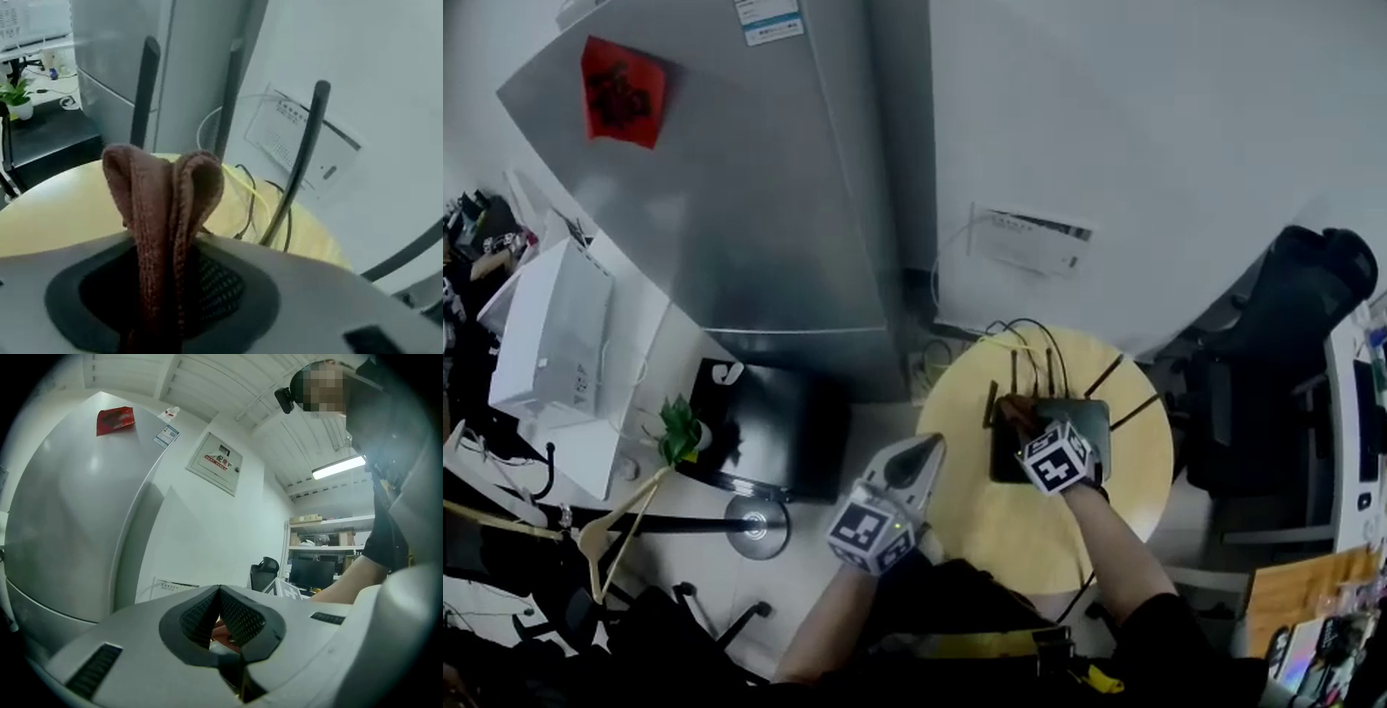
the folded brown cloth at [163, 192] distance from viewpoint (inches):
3.5
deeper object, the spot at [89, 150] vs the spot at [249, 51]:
spot at [249, 51]
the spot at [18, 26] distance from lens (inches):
9.6
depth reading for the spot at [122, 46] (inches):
13.1
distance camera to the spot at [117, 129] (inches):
21.3
